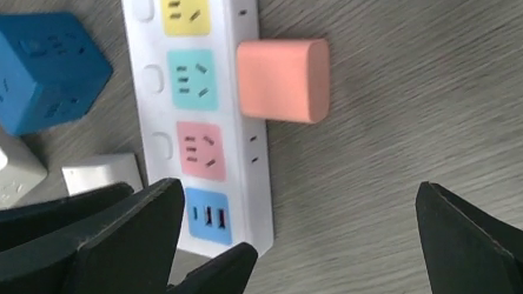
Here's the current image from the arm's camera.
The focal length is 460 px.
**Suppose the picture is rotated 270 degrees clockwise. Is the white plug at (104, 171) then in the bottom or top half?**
Bottom.

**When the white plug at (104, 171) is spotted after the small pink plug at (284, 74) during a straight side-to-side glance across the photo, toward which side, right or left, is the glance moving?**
Left.

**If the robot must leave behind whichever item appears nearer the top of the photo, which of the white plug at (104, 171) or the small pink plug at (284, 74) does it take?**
The white plug.

